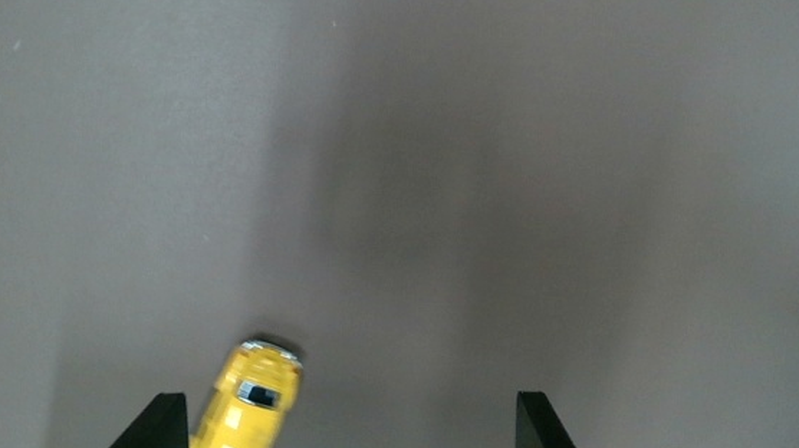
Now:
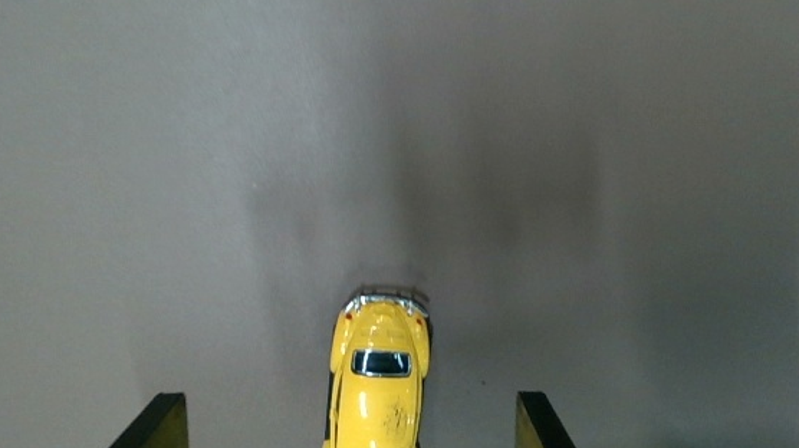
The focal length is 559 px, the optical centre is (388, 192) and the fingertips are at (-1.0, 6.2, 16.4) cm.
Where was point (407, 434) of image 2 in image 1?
out of view
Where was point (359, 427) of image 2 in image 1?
[227, 436]
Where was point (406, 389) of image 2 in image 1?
[270, 418]
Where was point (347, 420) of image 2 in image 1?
[220, 429]
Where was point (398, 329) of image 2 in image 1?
[278, 373]
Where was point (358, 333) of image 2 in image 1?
[246, 368]
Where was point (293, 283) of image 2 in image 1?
[208, 316]
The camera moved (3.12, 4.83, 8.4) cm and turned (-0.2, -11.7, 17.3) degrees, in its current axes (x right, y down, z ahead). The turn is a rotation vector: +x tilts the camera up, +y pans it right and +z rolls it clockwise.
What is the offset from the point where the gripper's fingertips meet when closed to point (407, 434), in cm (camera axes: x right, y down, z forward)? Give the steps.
Match in image 1: out of view, so can't triangulate
Depth: about 23.1 cm
Right of the camera = (x - centre x) * depth / focal length = (407 - 388) * 23.1 / 559 = 0.8 cm
Down from the camera = (y - centre y) * depth / focal length = (434 - 192) * 23.1 / 559 = 10.0 cm
Offset = (right, down, depth) - fingertips = (0.8, 10.0, 23.1) - (-1.0, 6.2, 16.4) = (1.8, 3.8, 6.7) cm
Between the fingers? no
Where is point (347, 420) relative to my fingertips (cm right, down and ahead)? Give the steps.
Match in image 1: (220, 429)
Lens distortion: small
Corrected for the turn = (220, 429) rotated by (0.2, 11.7, -17.3) degrees = (412, 442)
Shift in x = 412 - 347 = 65 px
Pixels from centre = 412 - 388 = 24 px
Depth = (focal length * move right - pixels from centre * move ahead) / shift = (559 * 3.12 - 24 * 8.4) / 65 = (1744.08 - 201.6) / 65 = 1542.48 / 65 = 23.7 cm
Right of the camera = (x - centre x) * depth / focal length = (347 - 388) * 23.7 / 559 = -1.7 cm
Down from the camera = (y - centre y) * depth / focal length = (420 - 192) * 23.7 / 559 = 9.7 cm
Offset = (right, down, depth) - fingertips = (-1.7, 9.7, 23.7) - (-1.0, 6.2, 16.4) = (-0.7, 3.5, 7.3) cm
Between the fingers? no
